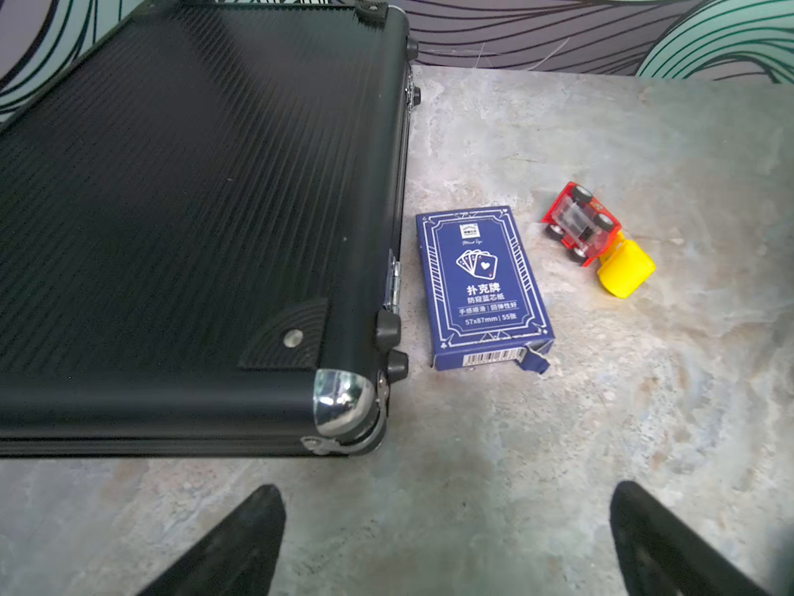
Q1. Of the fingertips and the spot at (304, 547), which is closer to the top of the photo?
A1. The fingertips are nearer the top of the photo than the spot at (304, 547).

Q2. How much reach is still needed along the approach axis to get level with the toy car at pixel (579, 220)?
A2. 5.4 in along the approach axis.

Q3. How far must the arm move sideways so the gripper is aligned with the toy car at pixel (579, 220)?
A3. Roughly 3.2 in right for the toy car at pixel (579, 220).

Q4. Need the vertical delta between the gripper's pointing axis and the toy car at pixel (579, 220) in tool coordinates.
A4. Nudge it 1.6 in up.

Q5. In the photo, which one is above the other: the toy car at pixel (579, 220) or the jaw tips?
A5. In the photo, the toy car at pixel (579, 220) is above the jaw tips.

